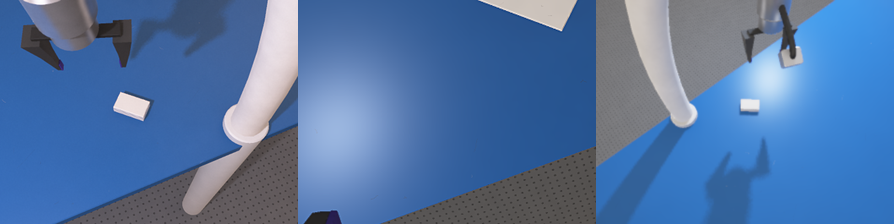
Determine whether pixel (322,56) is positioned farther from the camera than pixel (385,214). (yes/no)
no

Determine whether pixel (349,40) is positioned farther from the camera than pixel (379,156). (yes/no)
no

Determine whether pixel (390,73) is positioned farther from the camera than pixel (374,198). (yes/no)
no

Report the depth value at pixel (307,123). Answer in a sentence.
The camera sees pixel (307,123) at a depth of 344 mm.

